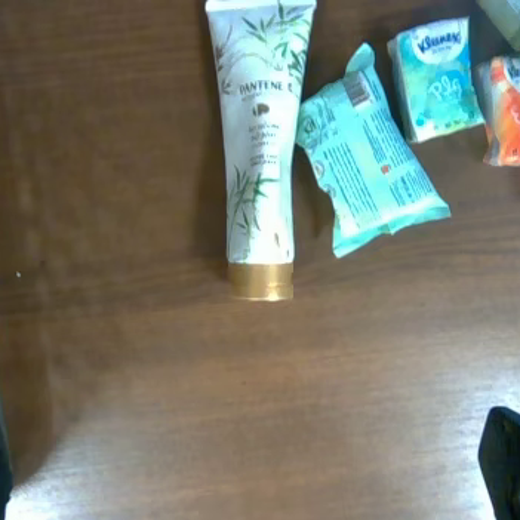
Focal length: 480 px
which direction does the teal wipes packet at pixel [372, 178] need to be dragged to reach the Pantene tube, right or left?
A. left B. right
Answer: A
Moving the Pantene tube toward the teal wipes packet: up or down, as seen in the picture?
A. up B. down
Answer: B
